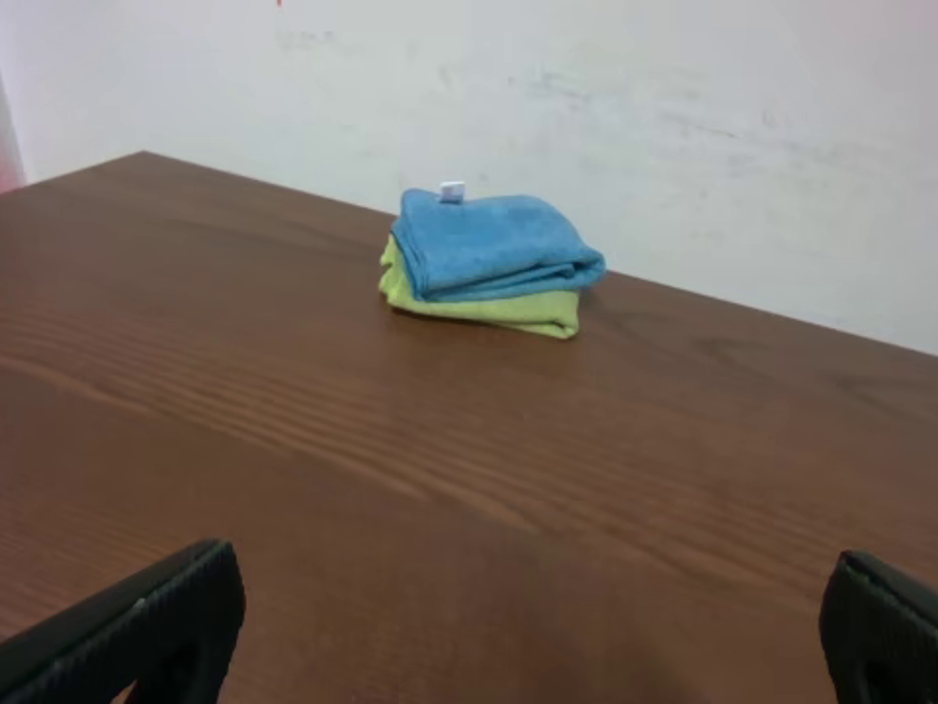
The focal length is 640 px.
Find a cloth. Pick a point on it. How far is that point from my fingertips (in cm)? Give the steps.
Where the fingertips would meet: at (524, 577), depth ≈ 9.5 cm
Cloth: at (491, 247), depth ≈ 48.8 cm
Forward = object depth − fingertip depth = 48.8 − 9.5 = 39.3 cm
Right of the fingertips ≈ -2.9 cm
Down from the fingertips ≈ -11.4 cm
Straight-line distance = √(forward² + right² + down²) = √(39.3² + (-2.9)² + (-11.4)²) = 41.0 cm
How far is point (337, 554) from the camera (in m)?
0.30
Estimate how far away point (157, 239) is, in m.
0.52
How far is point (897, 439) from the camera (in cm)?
46.4
